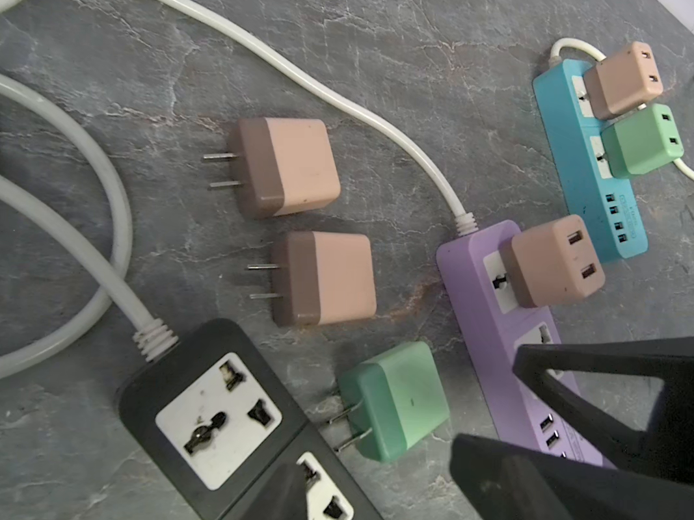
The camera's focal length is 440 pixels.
Q1. After a horizontal flip of the picture, would the green plug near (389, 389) sit further to the right or left than the blue power strip near (598, 194)?
A1. Right.

Q2. If someone wants to set a spoon beside the purple power strip near (498, 324) on the same side as the gripper, which side, left or right, in the camera's view should they use?
A2. Left.

Q3. Tearing strips off a print of this image starting at its top, which of the blue power strip near (598, 194) or the green plug is torn away first?
A3. The blue power strip.

Q4. Is the x-value of the purple power strip near (498, 324) larger than that of the green plug in the image?
A4. Yes.

Q5. If you read the photo like a line of English text, does the blue power strip near (598, 194) come after or before the middle?
A5. After.

